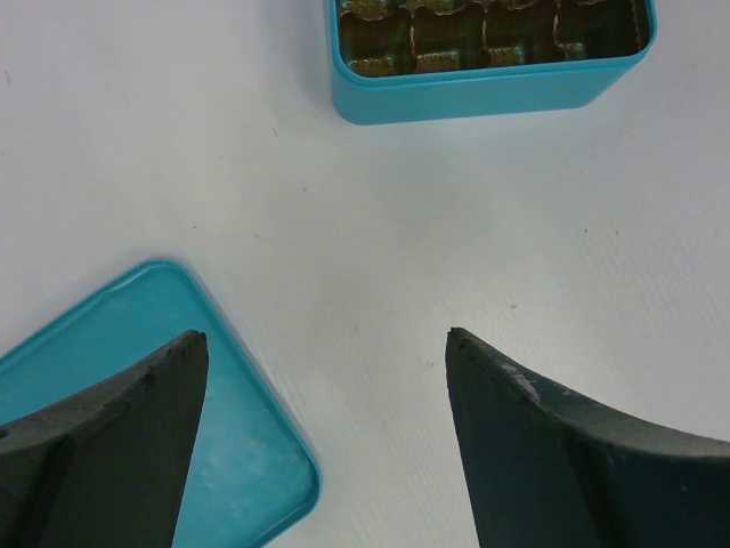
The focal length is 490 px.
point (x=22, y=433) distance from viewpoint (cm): 7.1
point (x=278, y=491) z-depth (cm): 30.0
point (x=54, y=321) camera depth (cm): 30.0
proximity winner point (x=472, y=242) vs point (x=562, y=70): point (x=562, y=70)
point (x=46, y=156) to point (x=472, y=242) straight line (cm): 28.6
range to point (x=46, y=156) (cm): 31.1
